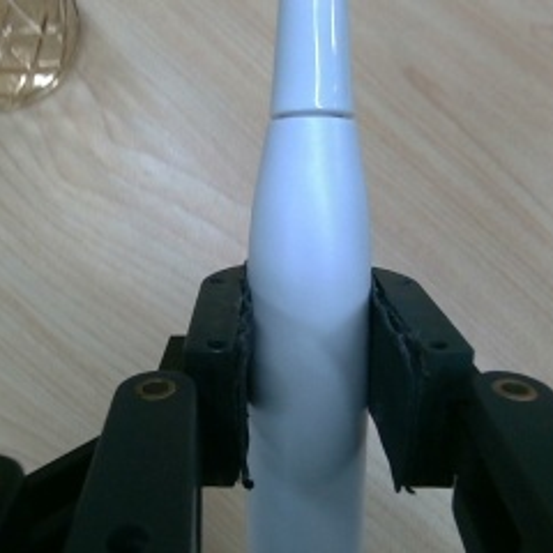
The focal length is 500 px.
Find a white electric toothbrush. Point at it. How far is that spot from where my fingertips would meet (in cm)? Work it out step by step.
Where the fingertips would meet: pixel (303, 305), depth ≈ 11.2 cm
White electric toothbrush: pixel (307, 286), depth ≈ 8.7 cm
Ahead = object depth - fingertip depth = 8.7 - 11.2 = -2.5 cm
Right of the fingertips ≈ -0.1 cm
Down from the fingertips ≈ -0.5 cm
Distance = sqrt(ahead^2 + right^2 + down^2) = sqrt((-2.5)^2 + (-0.1)^2 + (-0.5)^2) = 2.6 cm
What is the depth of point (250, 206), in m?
0.202
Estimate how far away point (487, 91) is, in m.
0.215
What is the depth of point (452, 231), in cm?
20.4
